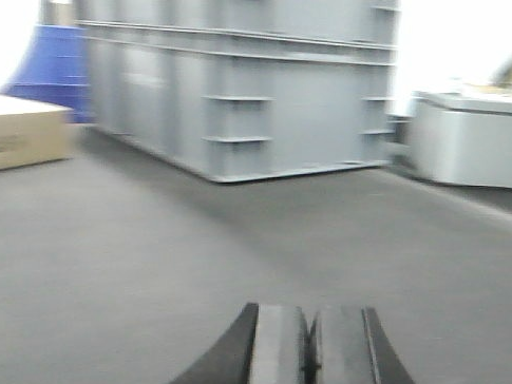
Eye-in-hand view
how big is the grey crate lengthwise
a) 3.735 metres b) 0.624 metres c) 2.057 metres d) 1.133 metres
b
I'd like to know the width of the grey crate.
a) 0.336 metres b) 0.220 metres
b
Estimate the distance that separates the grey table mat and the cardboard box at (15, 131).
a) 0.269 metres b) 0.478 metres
b
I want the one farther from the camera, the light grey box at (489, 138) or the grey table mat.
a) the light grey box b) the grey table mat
a
